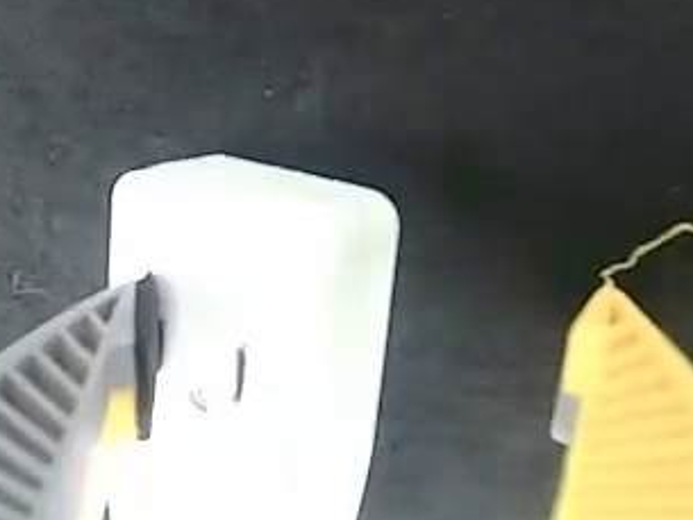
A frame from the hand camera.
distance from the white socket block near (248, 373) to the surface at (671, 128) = 6 cm
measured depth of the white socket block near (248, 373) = 11 cm
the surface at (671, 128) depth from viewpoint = 12 cm
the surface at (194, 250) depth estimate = 11 cm
